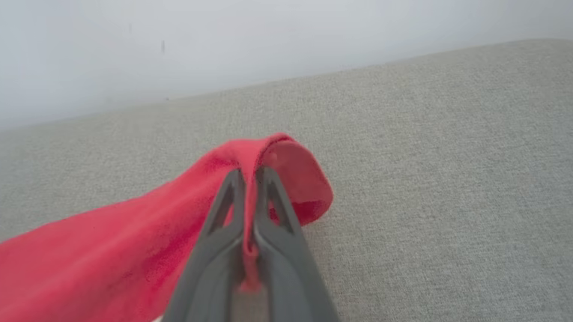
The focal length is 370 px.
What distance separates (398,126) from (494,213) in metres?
0.102

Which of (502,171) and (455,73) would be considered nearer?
(502,171)

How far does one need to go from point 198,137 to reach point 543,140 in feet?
0.924

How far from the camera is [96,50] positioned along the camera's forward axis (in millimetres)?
516

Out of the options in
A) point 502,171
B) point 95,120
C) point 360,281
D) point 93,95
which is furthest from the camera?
point 93,95

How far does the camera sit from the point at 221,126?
351 mm

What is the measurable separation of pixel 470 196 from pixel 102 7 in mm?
491

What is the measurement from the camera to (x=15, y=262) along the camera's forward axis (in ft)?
0.843

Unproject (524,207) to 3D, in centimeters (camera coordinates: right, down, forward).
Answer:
(15.2, 2.9, 23.8)

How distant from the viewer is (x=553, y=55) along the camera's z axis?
37.3cm

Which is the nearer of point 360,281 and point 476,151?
point 360,281

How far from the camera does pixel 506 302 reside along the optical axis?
0.653 feet

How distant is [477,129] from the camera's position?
295 mm

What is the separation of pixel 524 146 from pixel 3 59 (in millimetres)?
659

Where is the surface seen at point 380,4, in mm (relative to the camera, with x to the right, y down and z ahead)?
(123, -206, 491)

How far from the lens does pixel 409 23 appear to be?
0.511 metres

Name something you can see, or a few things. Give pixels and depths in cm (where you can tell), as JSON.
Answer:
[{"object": "table", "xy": [496, 172], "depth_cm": 26.1}, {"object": "folded red hem", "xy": [280, 162]}]

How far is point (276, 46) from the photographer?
0.525m
